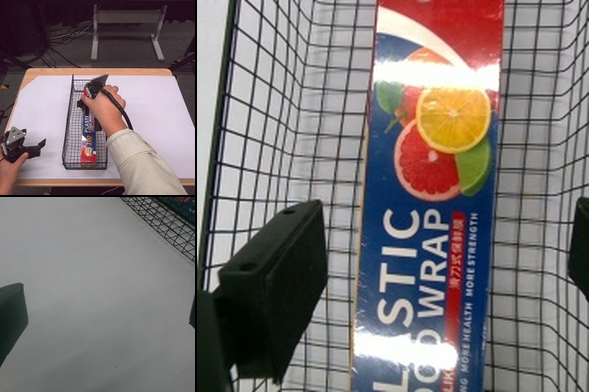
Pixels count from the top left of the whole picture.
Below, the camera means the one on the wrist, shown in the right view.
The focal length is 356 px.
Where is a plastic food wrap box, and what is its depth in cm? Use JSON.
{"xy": [432, 203], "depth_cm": 13.6}
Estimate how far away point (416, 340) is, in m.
0.13
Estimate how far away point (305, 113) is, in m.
0.21
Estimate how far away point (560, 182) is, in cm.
18.6
